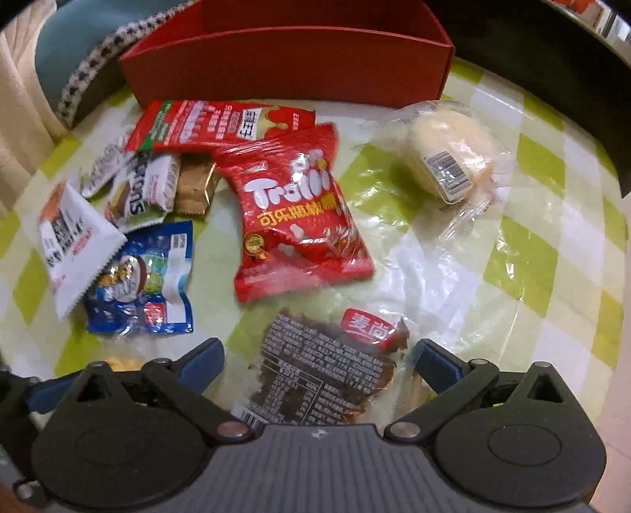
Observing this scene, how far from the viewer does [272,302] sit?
16.1 centimetres

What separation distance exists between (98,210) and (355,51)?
0.229 m

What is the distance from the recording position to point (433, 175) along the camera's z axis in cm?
16.5

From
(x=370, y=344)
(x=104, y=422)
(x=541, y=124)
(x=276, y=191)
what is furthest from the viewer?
(x=541, y=124)

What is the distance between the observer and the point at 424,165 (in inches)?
6.61

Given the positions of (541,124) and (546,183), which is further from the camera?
(541,124)

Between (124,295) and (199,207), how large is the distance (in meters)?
0.074

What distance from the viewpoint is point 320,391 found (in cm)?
14.1

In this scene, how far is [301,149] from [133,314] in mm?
152

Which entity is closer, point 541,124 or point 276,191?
point 276,191

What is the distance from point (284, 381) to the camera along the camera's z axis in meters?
0.144

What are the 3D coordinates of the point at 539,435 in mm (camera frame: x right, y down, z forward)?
(48, 35, 42)

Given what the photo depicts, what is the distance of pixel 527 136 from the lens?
21.0cm

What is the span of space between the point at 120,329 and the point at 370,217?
175 mm

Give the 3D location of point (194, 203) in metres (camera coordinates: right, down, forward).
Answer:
(-0.079, -0.045, 0.172)

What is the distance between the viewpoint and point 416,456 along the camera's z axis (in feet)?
0.151

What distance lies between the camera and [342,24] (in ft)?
0.874

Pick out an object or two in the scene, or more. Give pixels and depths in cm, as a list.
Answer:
- dark snack packet (331, 367): 14.5 cm
- red gummy bag (299, 213): 16.9 cm
- red box (288, 63): 18.0 cm
- wrapped pale cake (449, 154): 16.2 cm
